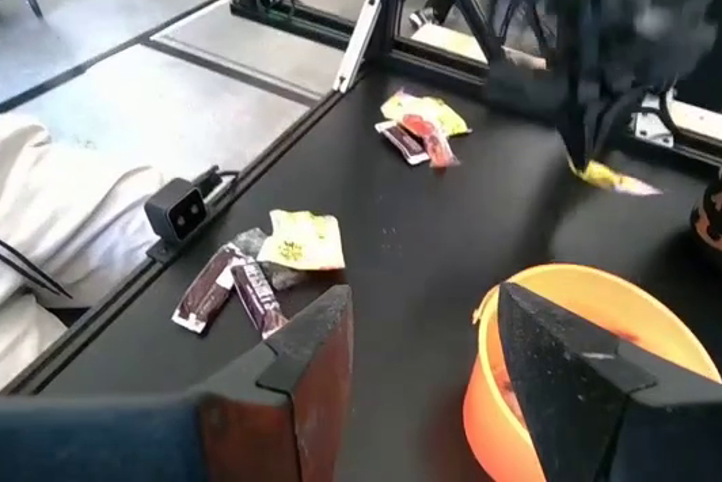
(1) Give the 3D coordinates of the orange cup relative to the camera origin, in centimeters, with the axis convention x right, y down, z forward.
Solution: [14.5, 3.8, 31.6]
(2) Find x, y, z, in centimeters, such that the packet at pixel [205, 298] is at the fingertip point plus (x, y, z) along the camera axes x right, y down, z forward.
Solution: [-16.0, 3.6, 26.9]
